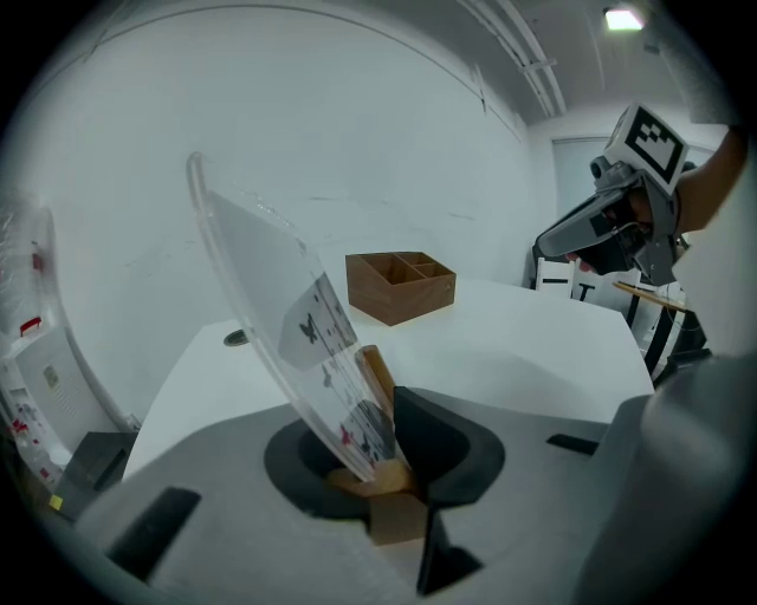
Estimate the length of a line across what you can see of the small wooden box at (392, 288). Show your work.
True size ≈ 23.6 cm
Endpoints: (347, 292), (455, 284)
Size in the image = √((455 - 347)² + (292 - 284)²) = 108 px
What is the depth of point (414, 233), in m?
0.802
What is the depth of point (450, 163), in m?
0.817
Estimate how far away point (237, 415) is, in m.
0.128
